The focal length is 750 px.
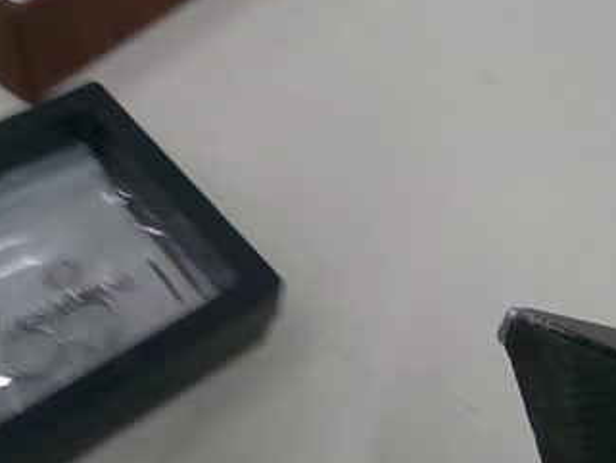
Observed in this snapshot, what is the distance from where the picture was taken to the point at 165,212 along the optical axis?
0.509 ft

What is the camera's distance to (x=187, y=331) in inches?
5.29

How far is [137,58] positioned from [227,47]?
2.6 centimetres

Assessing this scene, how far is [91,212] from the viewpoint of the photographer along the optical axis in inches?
6.28

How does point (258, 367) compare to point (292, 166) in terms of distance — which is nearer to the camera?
point (258, 367)

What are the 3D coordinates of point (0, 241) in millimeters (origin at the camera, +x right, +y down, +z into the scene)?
(-65, 2, 152)

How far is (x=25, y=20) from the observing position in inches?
6.64

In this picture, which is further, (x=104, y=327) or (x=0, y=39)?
(x=0, y=39)

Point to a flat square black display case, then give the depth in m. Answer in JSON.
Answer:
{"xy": [41, 279], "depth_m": 0.147}

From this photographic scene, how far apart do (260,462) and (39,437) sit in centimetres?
4.2

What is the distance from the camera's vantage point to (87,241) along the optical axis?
0.155m

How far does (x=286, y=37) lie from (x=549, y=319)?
0.141 m

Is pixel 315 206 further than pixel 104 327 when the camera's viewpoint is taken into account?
Yes

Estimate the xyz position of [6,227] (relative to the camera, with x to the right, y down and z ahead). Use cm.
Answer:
(-6.4, -0.1, 15.4)

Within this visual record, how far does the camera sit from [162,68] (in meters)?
0.203

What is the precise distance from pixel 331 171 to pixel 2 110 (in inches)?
3.32

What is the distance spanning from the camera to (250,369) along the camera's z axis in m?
0.149

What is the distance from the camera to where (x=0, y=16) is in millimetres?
170
